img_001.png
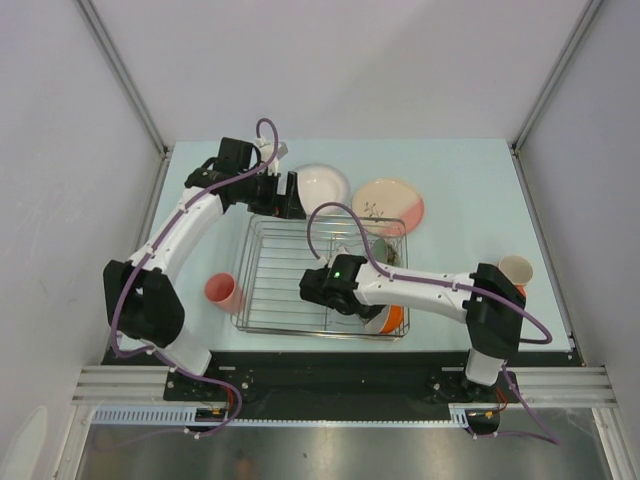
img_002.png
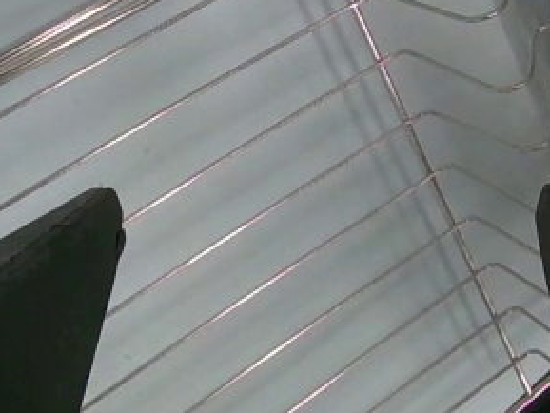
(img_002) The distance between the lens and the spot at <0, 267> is 107 mm.
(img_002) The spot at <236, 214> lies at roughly 353 mm from the camera.
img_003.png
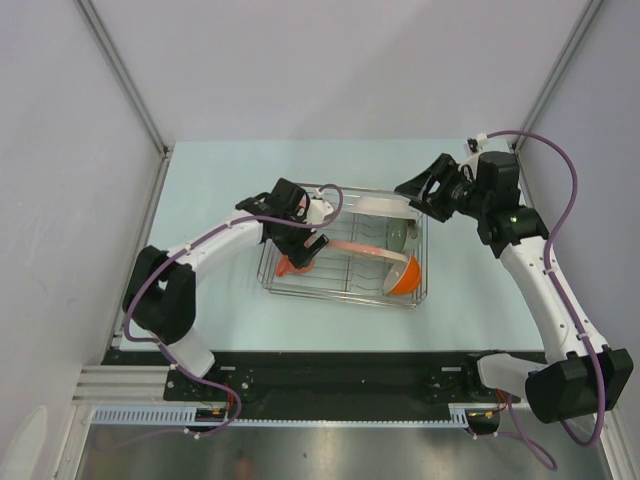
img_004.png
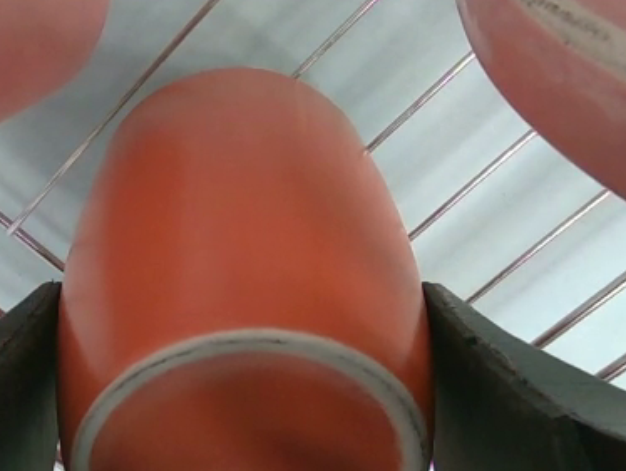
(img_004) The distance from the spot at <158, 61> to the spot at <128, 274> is 113 mm.
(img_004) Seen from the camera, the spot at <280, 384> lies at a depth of 100 mm.
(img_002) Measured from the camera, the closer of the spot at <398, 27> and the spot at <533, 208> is the spot at <398, 27>.
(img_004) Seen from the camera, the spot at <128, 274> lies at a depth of 109 mm.
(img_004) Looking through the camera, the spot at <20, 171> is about 216 mm away.
